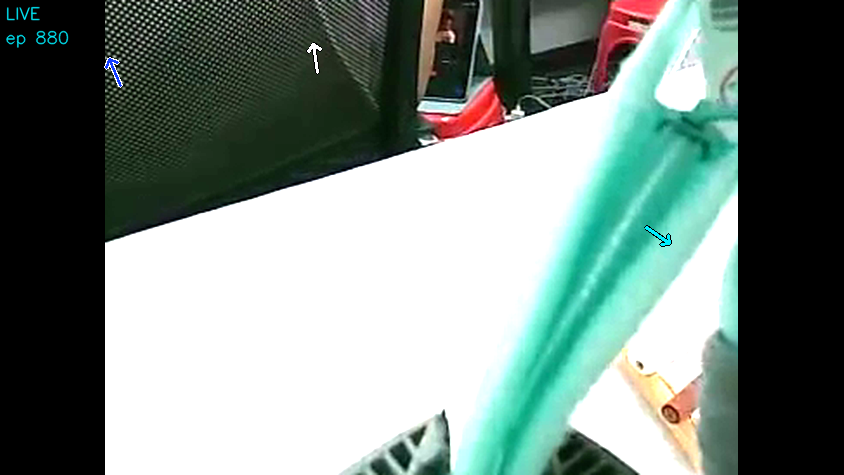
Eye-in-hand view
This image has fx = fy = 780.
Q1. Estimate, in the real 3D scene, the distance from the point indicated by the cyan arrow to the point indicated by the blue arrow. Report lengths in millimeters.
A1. 574

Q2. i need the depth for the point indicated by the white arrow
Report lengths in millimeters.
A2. 671

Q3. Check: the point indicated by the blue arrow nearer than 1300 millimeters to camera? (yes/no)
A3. yes

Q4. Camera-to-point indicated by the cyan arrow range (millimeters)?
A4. 104

